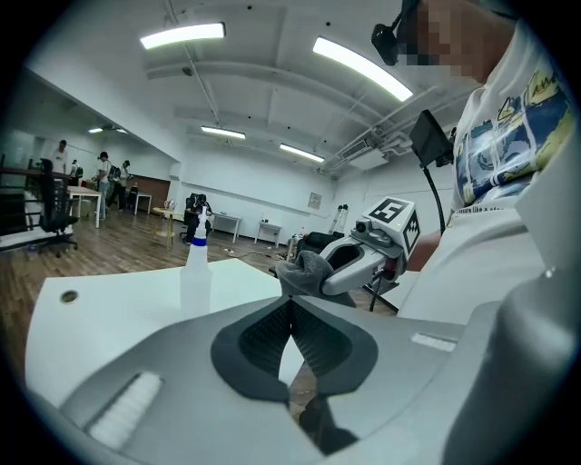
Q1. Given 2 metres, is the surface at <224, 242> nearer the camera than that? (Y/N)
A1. N

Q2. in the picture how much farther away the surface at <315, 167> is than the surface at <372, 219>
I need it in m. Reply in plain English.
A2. Just about 4.1 metres.

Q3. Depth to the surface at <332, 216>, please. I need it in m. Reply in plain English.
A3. Close to 4.6 metres.

